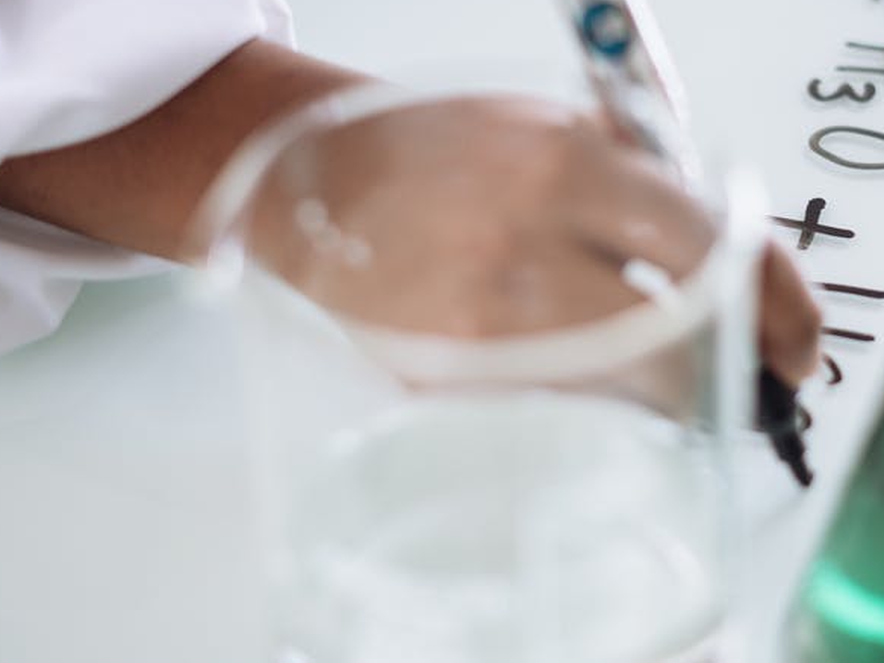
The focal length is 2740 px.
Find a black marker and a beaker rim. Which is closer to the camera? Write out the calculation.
Black marker: at (654, 126), depth ≈ 53.2 cm
Beaker rim: at (482, 351), depth ≈ 43.9 cm
Depths: 43.9 < 53.2
Closer: beaker rim
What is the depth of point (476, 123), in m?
0.521
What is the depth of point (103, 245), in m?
0.721
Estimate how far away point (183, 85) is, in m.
0.733
